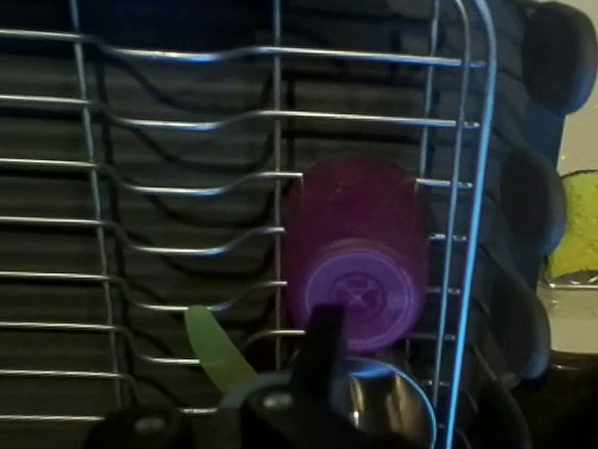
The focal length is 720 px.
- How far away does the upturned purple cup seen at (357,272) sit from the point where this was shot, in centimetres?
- 28.9 cm
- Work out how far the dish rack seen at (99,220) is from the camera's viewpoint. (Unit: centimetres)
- 39.2 cm
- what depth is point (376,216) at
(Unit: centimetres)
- 30.9 cm
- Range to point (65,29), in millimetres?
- 359 mm
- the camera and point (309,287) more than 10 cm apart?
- yes
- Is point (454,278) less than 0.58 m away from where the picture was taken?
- yes
